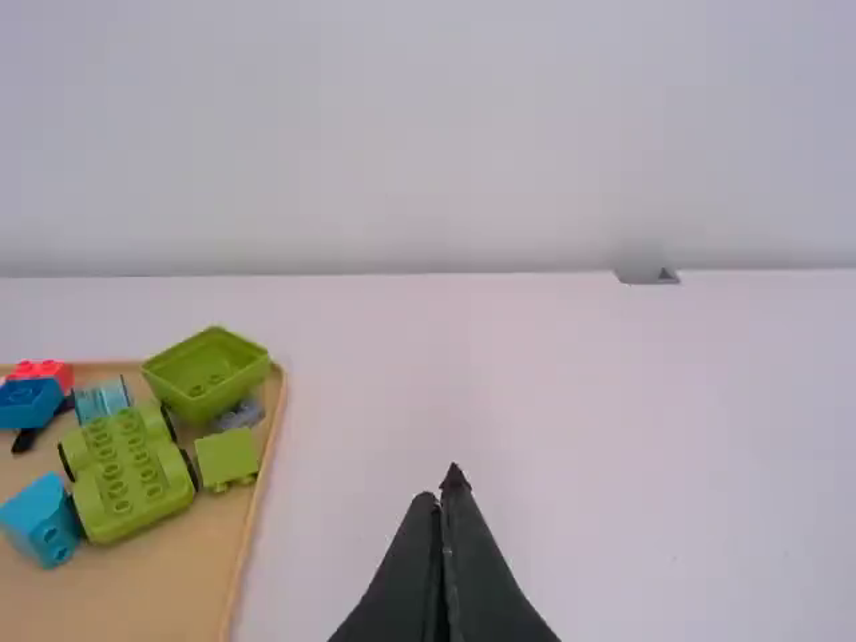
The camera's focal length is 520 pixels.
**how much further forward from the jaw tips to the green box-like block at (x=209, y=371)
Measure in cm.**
About 25.3 centimetres.

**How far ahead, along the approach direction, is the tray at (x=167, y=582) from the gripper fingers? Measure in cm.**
About 11.4 centimetres.

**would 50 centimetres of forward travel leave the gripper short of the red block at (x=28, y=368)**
No.

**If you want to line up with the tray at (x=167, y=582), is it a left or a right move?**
Left.

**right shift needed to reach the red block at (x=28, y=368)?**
No.

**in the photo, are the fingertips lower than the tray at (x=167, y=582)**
No.

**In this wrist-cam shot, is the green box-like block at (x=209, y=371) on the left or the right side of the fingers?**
Left.

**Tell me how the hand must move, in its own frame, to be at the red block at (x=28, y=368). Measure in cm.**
Left: 30.5 centimetres, down: 12.4 centimetres, forward: 26.0 centimetres.

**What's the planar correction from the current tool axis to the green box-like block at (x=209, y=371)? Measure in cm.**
Left: 16.7 centimetres, down: 12.2 centimetres.

